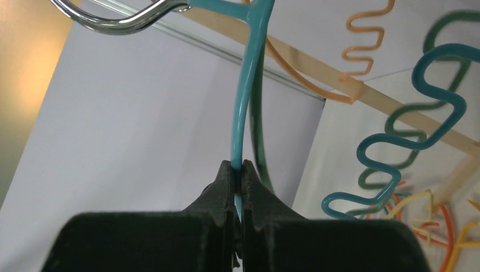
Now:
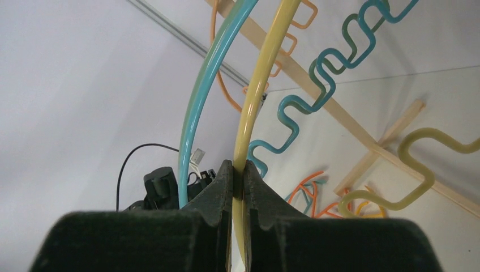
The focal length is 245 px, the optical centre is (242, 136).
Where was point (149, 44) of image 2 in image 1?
[200, 71]
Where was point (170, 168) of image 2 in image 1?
hidden
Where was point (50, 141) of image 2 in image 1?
[133, 176]
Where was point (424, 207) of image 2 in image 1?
out of view
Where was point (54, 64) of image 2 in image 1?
[125, 109]
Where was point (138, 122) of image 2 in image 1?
[201, 146]
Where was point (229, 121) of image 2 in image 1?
[290, 129]
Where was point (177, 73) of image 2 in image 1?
[230, 92]
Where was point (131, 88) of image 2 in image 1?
[190, 116]
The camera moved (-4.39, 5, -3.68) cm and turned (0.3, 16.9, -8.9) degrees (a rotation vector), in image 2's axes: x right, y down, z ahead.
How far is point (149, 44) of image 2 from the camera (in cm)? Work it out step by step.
Same point in image 1: (200, 71)
Lens distortion: small
With the camera's turn undone = (200, 71) rotated by (-0.3, -16.9, 8.9) degrees = (132, 54)
Shift in x = 132 − 149 = -17 px
Pixels from centre = 132 − 242 = -110 px
Depth = (focal length × move right − pixels from centre × move ahead) / shift = (245 × (-4.39) − (-110) × (-3.68)) / (-17) = (-1075.55 − 404.8) / (-17) = -1480.35 / (-17) = 87.1 cm
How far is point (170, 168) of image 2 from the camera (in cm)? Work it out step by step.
Same point in image 1: hidden, so can't triangulate
Depth ≈ 56.8 cm
